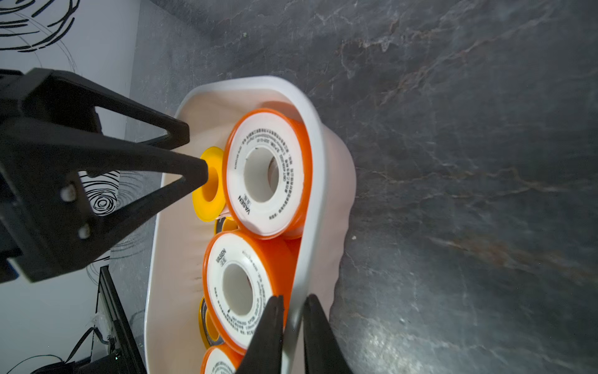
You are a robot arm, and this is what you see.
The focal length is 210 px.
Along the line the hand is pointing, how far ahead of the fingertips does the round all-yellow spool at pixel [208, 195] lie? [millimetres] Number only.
86
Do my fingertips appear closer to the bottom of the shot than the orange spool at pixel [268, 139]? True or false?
True.
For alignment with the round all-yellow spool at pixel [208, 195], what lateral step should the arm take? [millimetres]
left: 70
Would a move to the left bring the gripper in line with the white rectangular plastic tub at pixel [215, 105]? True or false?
True.
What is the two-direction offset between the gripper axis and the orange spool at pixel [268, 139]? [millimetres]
left: 15 / up: 56
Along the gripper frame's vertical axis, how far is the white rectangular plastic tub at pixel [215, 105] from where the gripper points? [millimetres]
up: 67
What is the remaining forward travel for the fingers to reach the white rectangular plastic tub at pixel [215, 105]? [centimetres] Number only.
10.9
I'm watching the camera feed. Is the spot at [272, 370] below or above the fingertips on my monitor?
Below.
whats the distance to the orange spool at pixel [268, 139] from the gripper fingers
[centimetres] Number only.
8.1
